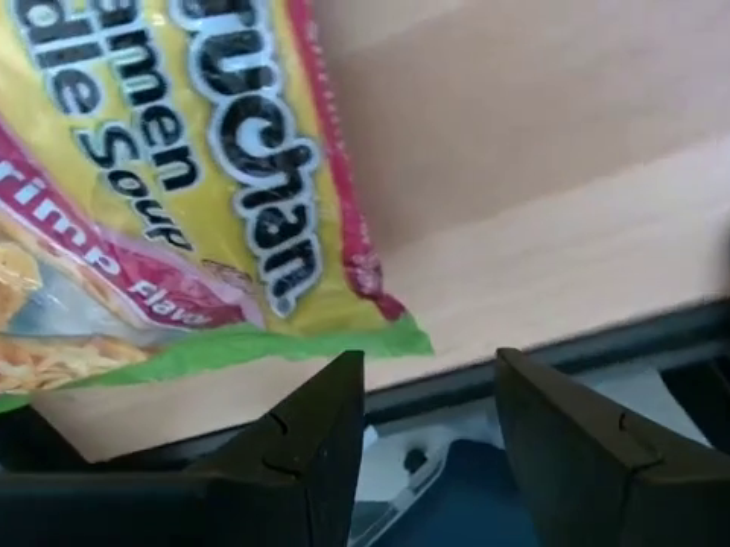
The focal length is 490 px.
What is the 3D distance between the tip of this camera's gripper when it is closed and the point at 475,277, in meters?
0.038

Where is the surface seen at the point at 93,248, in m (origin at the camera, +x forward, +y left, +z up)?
(0.108, 0.059, 0.005)

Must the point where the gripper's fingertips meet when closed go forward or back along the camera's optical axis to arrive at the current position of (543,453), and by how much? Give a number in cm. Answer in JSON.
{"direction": "back", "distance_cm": 2.9}

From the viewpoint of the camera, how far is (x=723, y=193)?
116mm

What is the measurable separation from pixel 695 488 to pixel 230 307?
0.097m

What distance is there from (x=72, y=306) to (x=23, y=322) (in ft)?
0.049

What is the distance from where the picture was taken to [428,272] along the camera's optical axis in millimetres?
138

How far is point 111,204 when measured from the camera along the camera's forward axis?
0.102m

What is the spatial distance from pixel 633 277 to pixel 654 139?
37 millimetres

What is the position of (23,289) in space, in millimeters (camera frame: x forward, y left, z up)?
(115, 79, -4)

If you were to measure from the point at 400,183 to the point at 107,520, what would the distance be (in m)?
0.103

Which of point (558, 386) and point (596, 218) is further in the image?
point (596, 218)

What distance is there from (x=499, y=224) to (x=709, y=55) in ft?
0.187

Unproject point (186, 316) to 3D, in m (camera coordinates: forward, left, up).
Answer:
(0.120, 0.043, -0.010)

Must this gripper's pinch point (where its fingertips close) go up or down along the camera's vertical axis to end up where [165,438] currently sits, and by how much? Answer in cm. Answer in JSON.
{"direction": "down", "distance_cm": 4.3}

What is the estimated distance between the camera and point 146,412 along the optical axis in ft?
0.599

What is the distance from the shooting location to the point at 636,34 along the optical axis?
102mm

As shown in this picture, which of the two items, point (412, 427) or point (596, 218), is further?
point (412, 427)

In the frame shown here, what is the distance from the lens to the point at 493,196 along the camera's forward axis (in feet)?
0.407

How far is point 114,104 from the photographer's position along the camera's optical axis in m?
0.089

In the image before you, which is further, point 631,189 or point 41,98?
point 631,189

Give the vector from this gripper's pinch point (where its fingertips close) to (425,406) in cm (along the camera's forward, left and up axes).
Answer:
(5.2, -0.6, -2.4)

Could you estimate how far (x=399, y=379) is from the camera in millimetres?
158

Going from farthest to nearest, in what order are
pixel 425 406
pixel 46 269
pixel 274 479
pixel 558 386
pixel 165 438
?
pixel 165 438 > pixel 425 406 > pixel 46 269 > pixel 558 386 > pixel 274 479

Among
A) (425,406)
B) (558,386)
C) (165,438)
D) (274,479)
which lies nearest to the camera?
(274,479)

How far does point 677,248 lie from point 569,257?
27 millimetres

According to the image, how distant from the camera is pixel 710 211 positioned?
4.65 inches
